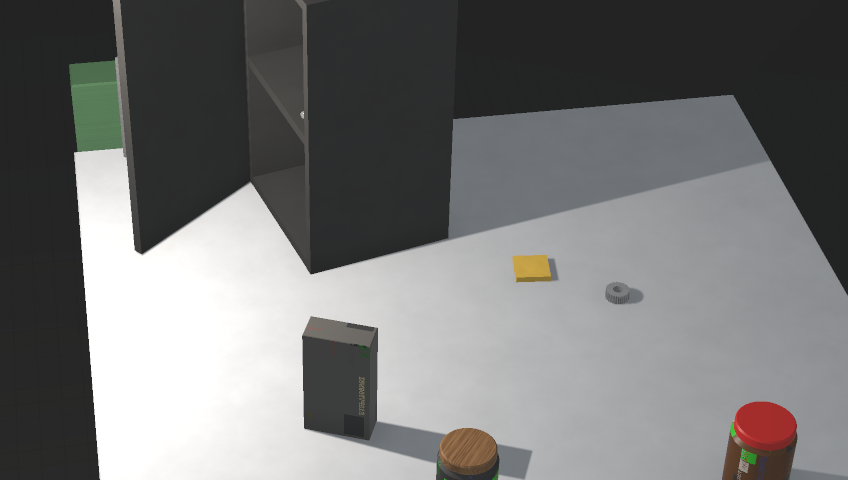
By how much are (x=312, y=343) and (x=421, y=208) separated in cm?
42.4

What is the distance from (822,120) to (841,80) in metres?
0.20

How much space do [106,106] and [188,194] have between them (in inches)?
35.06

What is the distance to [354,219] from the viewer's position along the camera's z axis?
8.776ft

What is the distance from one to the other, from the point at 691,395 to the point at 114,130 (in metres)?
1.51

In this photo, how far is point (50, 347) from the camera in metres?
3.86

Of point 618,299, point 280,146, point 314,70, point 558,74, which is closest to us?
point 314,70

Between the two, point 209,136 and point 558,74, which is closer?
point 209,136

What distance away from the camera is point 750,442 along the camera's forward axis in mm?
2302

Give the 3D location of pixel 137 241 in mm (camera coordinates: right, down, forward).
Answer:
(-411, 2, 2713)

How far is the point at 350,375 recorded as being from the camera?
93.46 inches

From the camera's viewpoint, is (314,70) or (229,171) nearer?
(314,70)

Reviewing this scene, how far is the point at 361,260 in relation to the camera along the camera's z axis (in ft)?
8.95

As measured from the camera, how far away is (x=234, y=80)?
8.968 ft

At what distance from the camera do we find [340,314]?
263.3 centimetres

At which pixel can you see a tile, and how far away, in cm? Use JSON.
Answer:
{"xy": [531, 268], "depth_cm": 271.0}

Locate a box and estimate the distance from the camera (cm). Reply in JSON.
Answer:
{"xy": [340, 377], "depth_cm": 238.0}

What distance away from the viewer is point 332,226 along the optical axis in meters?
2.67

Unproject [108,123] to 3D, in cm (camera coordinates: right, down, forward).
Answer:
(-60.2, -22.2, 361.1)
